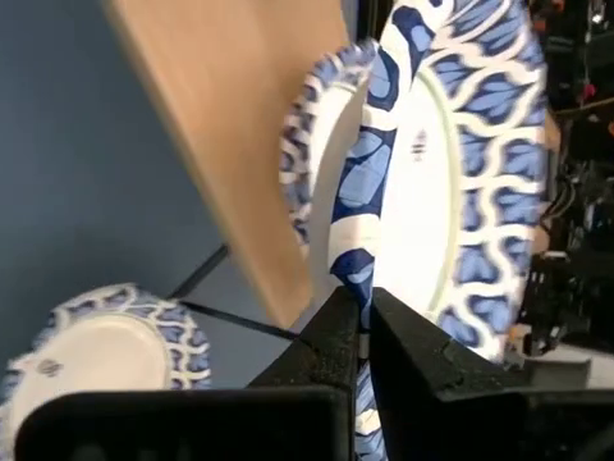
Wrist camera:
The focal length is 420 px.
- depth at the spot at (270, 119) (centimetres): 30.1
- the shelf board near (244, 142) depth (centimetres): 28.2
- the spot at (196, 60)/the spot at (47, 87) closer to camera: spot at (196, 60)
